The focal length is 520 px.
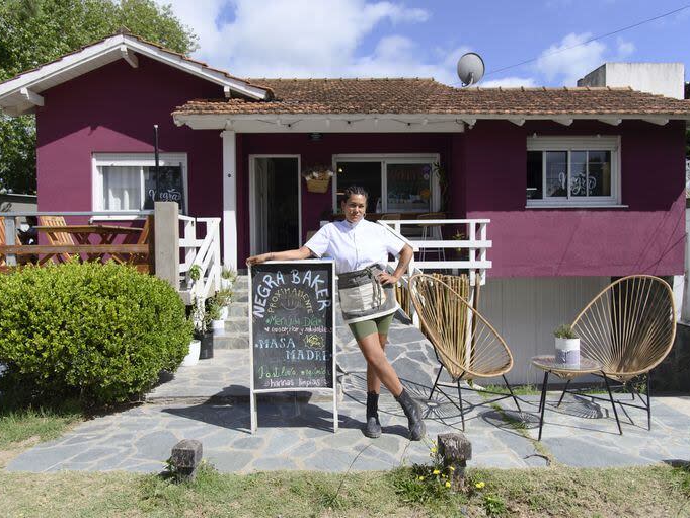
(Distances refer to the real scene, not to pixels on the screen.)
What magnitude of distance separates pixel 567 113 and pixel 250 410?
7349 millimetres

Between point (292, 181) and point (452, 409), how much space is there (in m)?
7.37

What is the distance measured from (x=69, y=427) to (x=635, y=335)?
525 centimetres

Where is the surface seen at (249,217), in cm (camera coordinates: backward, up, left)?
(-1048, 85, 194)

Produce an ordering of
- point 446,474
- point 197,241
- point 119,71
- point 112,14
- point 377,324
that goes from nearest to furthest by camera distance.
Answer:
1. point 446,474
2. point 377,324
3. point 197,241
4. point 119,71
5. point 112,14

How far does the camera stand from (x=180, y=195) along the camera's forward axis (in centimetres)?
993

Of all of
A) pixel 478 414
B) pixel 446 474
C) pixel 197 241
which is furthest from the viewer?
pixel 197 241

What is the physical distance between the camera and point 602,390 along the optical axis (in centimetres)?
727

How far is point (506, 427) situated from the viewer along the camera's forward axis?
4.41 metres

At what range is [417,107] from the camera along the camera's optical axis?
8.87m

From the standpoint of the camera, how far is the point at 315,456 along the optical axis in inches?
149

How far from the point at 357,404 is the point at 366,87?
8.29 metres

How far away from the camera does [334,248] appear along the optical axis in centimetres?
402

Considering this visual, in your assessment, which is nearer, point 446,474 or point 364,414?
point 446,474

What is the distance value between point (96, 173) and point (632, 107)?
32.3 ft

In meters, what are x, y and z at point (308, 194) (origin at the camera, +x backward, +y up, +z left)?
(-10.62, 1.33, 0.75)

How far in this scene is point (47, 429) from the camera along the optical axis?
4.27m

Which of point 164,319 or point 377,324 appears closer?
point 377,324

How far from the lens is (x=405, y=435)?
4.15m

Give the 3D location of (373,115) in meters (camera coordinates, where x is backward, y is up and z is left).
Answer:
(-8.72, 2.42, -0.47)

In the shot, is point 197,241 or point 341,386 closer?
point 341,386

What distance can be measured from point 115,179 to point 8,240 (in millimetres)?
3930

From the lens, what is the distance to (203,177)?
9883 mm
